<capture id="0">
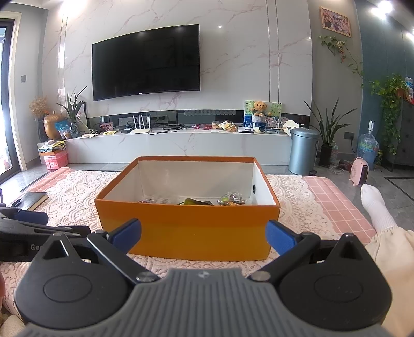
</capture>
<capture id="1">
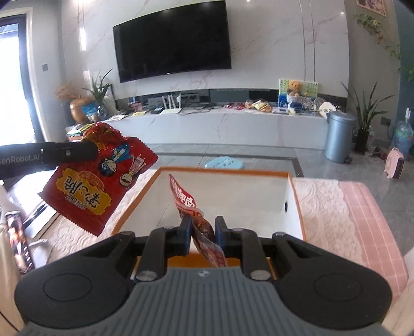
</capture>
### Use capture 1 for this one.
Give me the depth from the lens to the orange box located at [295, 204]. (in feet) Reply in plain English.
From the lens, the orange box located at [295, 204] is about 1.0ft away.

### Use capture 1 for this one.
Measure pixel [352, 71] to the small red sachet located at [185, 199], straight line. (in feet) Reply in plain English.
The Euclidean distance from pixel [352, 71] to the small red sachet located at [185, 199] measures 7.0ft.

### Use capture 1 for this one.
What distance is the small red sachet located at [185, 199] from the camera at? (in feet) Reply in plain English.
Measured from the camera, the small red sachet located at [185, 199] is 0.5ft away.

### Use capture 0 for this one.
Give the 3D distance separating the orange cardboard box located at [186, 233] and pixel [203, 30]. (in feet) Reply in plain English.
A string stretched from the orange cardboard box located at [186, 233] to pixel [203, 30] would measure 6.5ft.

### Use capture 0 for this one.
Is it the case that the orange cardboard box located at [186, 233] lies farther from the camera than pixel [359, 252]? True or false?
True

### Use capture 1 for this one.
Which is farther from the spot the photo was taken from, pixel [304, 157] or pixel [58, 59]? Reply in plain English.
Checking pixel [304, 157] against pixel [58, 59], the farther from the camera turns out to be pixel [58, 59].

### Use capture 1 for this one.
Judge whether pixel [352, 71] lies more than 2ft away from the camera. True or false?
True

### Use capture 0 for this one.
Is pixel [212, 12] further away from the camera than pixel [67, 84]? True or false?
False

